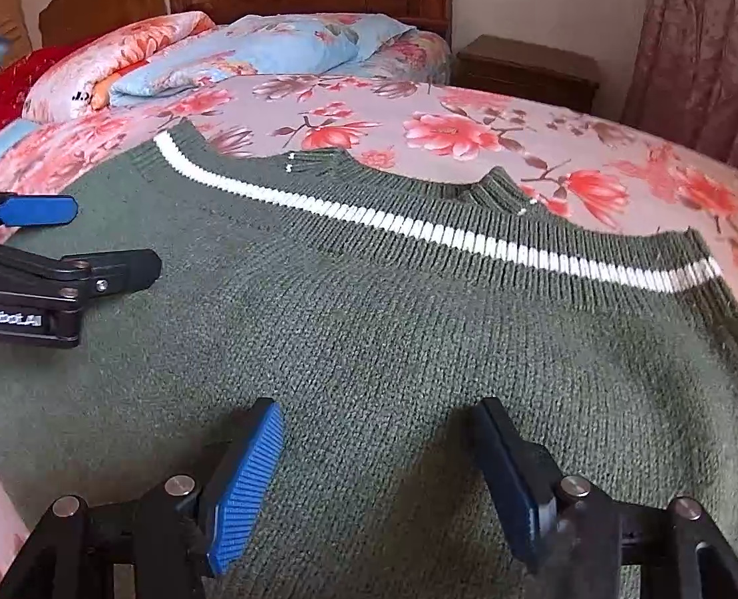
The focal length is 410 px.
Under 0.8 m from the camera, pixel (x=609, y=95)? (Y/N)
N

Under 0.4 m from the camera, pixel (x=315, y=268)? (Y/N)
Y

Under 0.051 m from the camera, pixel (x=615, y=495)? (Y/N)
N

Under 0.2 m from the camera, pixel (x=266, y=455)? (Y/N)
Y

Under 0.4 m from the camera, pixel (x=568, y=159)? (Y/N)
Y

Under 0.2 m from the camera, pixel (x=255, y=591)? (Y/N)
Y

